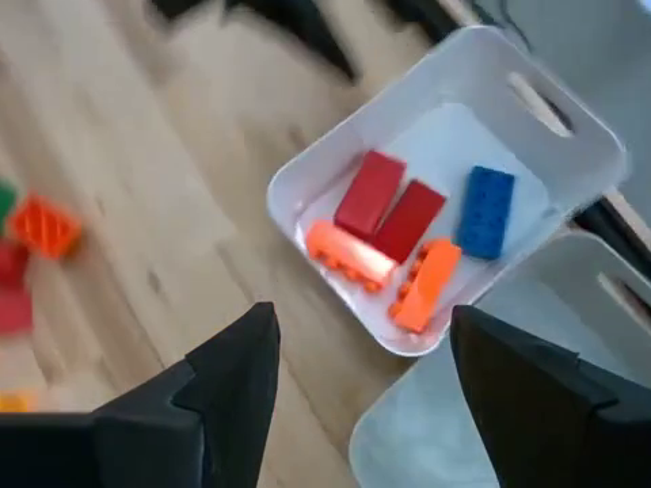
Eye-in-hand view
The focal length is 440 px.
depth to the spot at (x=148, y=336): 32.4 cm
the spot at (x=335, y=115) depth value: 36.3 cm
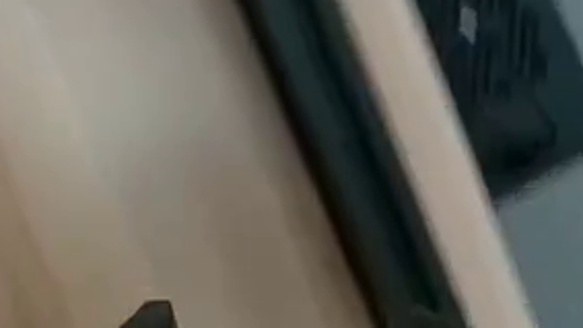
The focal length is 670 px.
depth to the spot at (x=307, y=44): 17.9 cm
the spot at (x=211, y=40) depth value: 18.9 cm
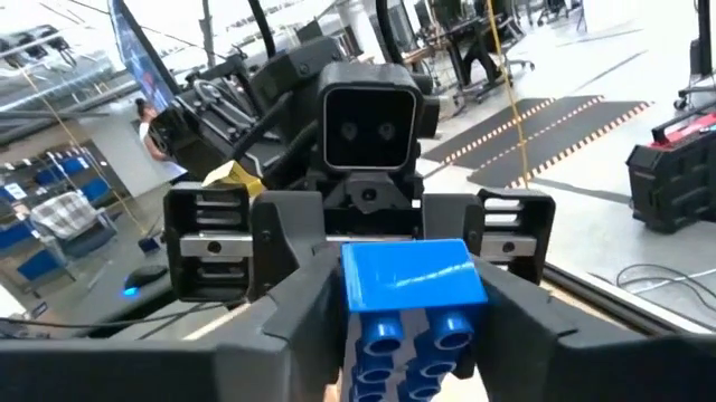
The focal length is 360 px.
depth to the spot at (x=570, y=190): 216.1 cm
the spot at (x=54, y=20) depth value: 361.7 cm
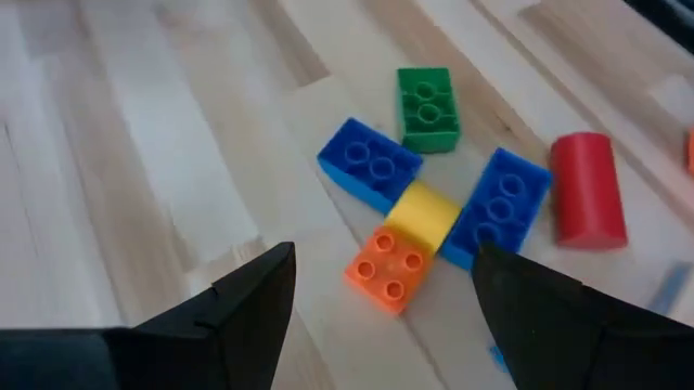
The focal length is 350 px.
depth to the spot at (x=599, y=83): 23.6 cm
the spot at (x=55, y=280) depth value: 18.2 cm
